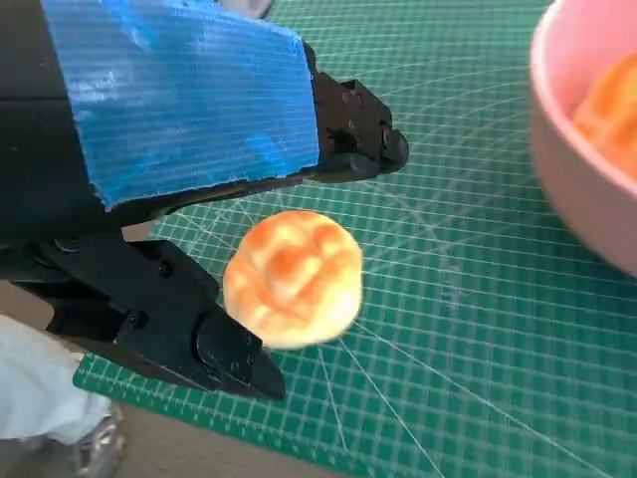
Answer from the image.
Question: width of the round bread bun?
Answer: 7.4 cm

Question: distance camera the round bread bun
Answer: 19.4 cm

